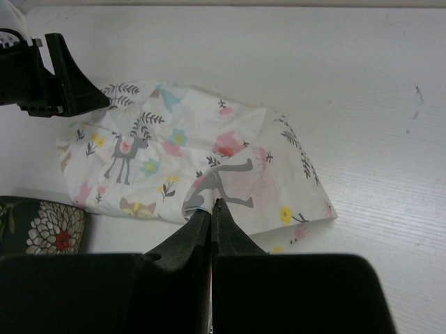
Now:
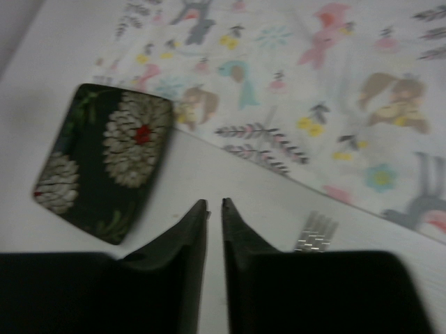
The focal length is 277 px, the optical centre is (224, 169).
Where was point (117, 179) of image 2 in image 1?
hidden
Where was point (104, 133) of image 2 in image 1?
[27, 241]
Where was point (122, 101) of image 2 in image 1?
[40, 209]
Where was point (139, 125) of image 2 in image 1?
[58, 231]
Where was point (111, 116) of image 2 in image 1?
[31, 223]
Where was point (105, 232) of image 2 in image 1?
out of view
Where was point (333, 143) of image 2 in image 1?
hidden
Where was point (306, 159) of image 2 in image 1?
hidden
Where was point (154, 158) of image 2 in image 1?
hidden
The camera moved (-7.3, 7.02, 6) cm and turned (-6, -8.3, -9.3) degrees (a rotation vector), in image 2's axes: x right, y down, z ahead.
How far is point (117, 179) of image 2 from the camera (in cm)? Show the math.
Match in image 1: hidden, so can't triangulate
Estimated depth ≈ 36.3 cm
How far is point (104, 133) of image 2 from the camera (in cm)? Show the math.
Match in image 1: (27, 241)
Lens distortion: small
With the camera's turn undone = (27, 241) rotated by (6, 8.3, 9.3) degrees = (79, 180)
Shift in y = 180 − 133 = 47 px
Pixels from centre = 180 − 169 = 11 px
Depth = (focal length × move down − pixels from centre × move ahead) / shift = (277 × 7.02 − 11 × 6) / 47 = (1944.54 − 66) / 47 = 1878.54 / 47 = 40.0 cm
